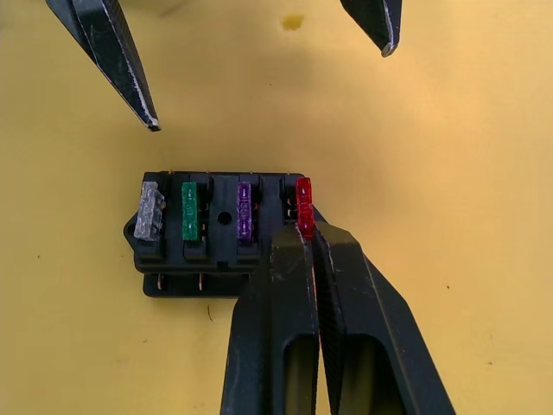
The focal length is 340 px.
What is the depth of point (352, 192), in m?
0.15
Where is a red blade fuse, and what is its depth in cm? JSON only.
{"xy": [306, 215], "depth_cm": 10.9}
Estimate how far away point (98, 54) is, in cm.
9.6
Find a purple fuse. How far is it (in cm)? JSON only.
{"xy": [244, 188], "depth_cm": 13.0}
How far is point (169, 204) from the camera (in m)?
0.14
